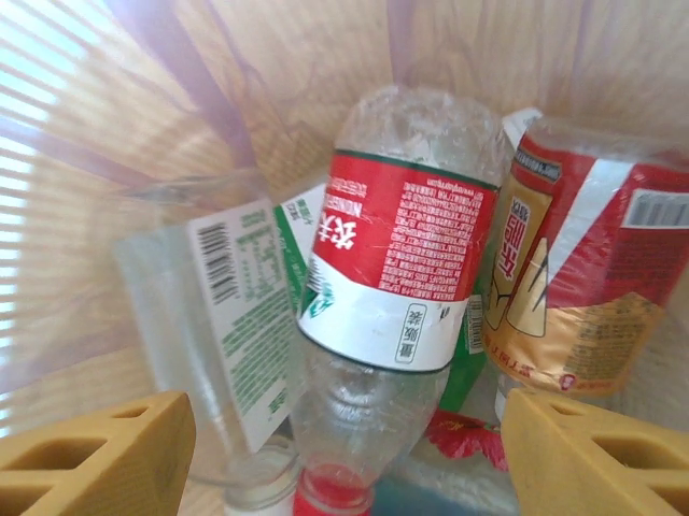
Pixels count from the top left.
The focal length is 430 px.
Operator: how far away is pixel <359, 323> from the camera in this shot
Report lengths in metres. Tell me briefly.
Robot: Pixel <359, 323> has a depth from the camera of 0.13 m.
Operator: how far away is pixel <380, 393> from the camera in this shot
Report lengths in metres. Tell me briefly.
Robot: Pixel <380, 393> has a depth from the camera of 0.14 m.
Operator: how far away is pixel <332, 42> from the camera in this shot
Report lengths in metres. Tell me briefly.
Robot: Pixel <332, 42> has a depth from the camera of 0.15 m.
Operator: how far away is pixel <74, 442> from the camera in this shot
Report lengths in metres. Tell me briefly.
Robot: Pixel <74, 442> has a depth from the camera of 0.07 m.
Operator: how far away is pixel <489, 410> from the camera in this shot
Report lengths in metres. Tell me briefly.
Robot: Pixel <489, 410> has a depth from the camera of 0.21 m.
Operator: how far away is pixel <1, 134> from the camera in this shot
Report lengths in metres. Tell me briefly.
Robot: Pixel <1, 134> has a depth from the camera of 0.12 m.
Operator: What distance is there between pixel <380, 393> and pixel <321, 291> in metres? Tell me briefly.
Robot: From pixel <380, 393> to pixel <321, 291> it is 0.04 m.
